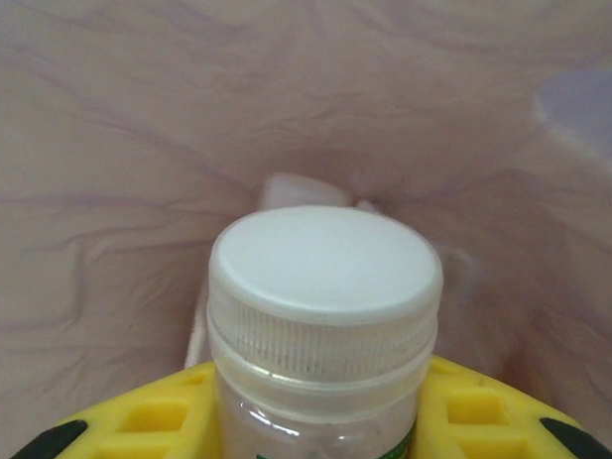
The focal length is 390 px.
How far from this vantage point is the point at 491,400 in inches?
2.71

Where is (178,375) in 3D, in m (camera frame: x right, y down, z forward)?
(-0.027, 0.031, 0.081)

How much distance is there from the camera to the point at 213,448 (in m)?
0.067

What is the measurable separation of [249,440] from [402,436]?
25 millimetres

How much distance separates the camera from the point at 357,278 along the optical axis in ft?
0.199

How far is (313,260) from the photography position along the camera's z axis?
0.064m

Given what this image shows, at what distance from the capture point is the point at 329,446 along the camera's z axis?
58mm

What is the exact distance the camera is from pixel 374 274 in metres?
0.062

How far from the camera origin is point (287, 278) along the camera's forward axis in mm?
60

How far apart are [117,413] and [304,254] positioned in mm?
42

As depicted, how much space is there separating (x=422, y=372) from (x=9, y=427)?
7.51 inches

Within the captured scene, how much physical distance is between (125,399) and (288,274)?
1.57 inches

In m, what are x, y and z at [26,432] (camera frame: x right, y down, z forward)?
(-0.124, 0.090, 0.171)

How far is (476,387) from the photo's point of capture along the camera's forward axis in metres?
0.072

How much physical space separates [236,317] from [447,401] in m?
0.042

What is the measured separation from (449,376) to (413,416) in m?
0.017

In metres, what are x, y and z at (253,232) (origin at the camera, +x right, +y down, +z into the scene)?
(-0.010, 0.001, 0.071)

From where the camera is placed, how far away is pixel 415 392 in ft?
0.212
